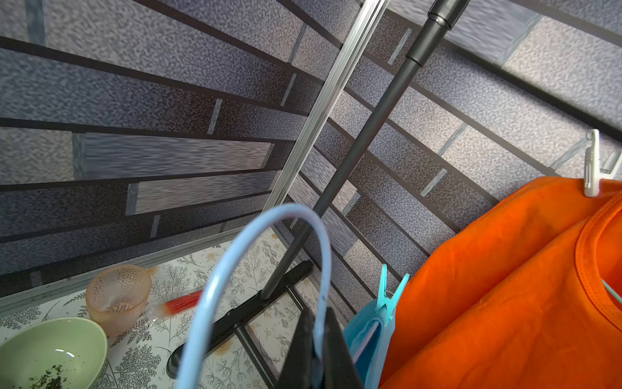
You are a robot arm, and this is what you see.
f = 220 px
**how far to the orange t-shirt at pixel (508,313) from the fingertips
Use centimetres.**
Roughly 31.5 cm.

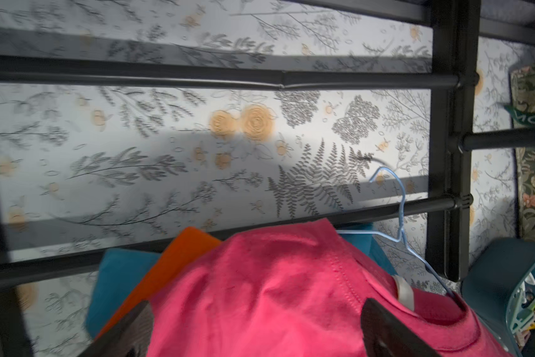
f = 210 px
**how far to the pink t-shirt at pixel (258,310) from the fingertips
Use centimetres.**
Roughly 6.3 cm.

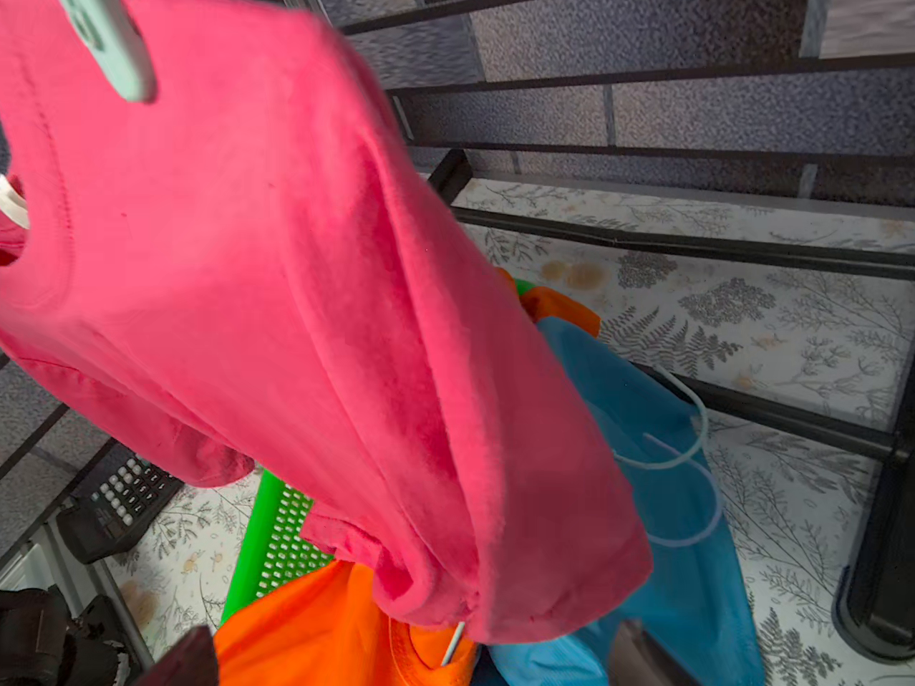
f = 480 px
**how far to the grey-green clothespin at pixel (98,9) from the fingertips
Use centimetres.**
Roughly 13.9 cm.

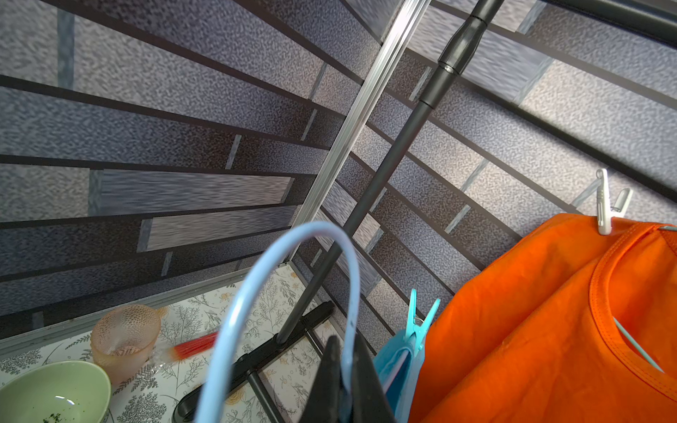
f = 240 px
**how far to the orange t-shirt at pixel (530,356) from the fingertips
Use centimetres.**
Roughly 32.2 cm.

